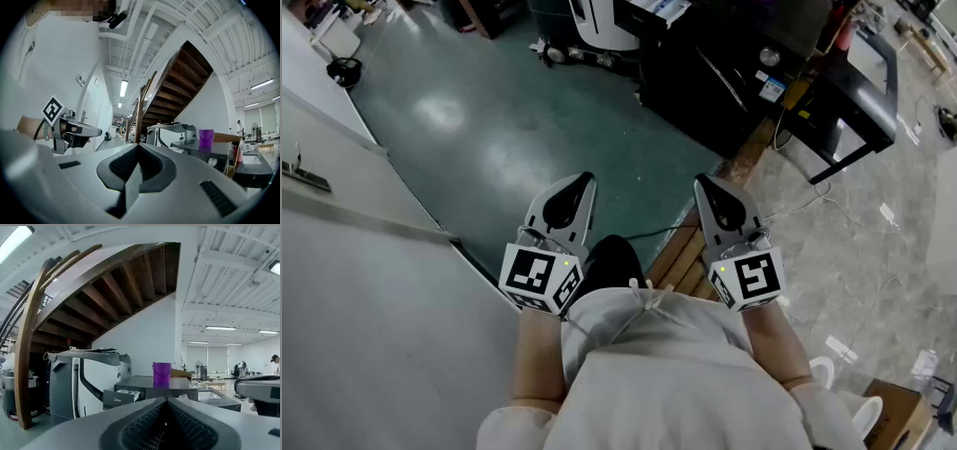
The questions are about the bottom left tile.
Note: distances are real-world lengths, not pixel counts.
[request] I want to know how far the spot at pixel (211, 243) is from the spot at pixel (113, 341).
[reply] 2384 mm
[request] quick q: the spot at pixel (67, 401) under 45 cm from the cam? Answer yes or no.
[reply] No
